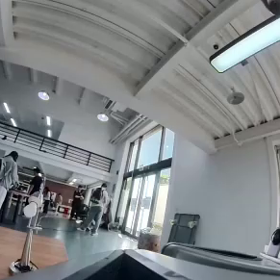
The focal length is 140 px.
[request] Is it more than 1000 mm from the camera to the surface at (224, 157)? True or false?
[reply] True.
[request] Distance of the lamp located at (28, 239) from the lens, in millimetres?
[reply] 475 mm.
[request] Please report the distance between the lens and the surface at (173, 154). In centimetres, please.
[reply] 414.2 cm.
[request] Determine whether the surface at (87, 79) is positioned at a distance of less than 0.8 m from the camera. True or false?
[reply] False.
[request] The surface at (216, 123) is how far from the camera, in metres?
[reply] 2.630 m.
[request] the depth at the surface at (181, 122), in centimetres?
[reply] 257.3 cm.
